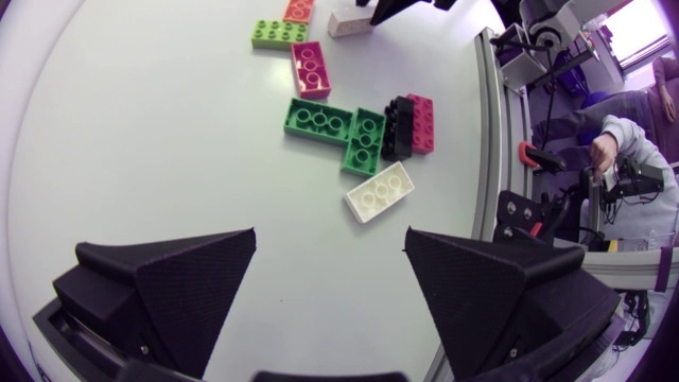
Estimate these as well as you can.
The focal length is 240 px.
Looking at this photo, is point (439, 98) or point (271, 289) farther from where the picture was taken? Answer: Point (439, 98)
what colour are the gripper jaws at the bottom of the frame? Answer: The gripper jaws are black.
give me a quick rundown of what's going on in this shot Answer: A gripper with two dark jaws is open over a pale tabletop with toy bricks scattered on it. Off to the right, past the table edge, someone in a light top has a hand near some dark equipment.
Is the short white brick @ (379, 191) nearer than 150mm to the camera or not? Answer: No
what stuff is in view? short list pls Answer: Toy bricks, table, gripper jaws, a person, dark equipment
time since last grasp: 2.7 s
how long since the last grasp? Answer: It's been 2.7 s since the last grasp.
